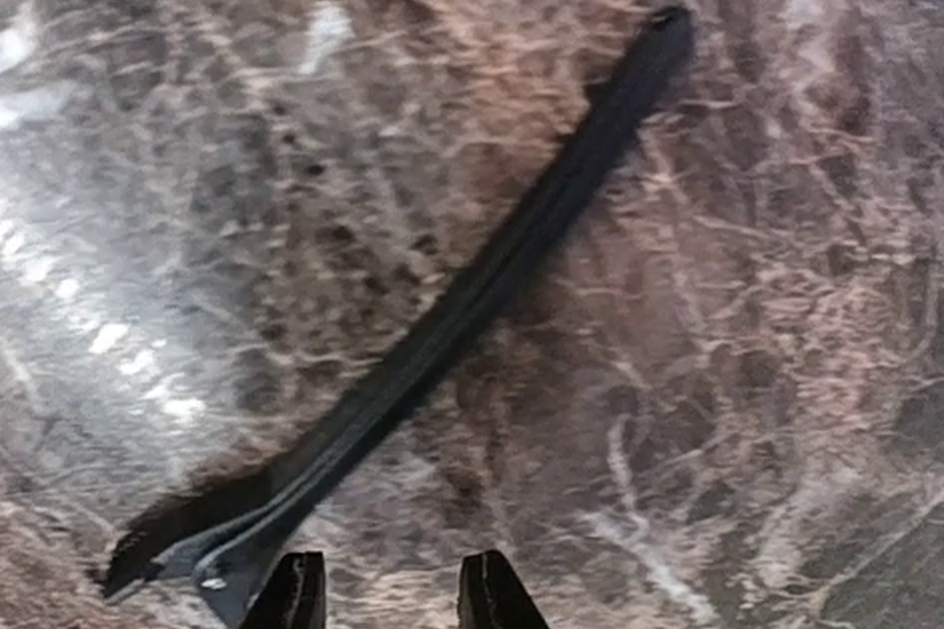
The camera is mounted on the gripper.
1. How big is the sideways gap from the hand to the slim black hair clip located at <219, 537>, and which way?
left 1.1 inches
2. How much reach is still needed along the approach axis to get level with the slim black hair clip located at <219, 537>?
about 0.3 inches
